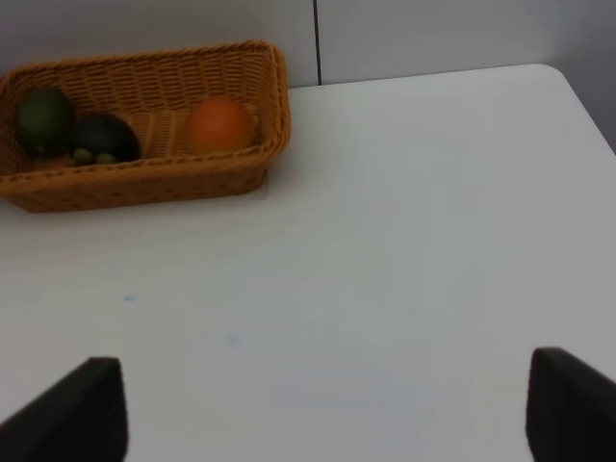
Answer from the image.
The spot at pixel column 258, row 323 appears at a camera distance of 17.8 in.
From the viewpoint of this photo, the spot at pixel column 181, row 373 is 16.8 in away.
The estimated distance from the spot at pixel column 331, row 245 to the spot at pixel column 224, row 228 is 4.0 in.
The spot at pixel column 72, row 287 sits 19.3 in from the camera.
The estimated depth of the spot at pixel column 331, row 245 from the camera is 19.8 in.
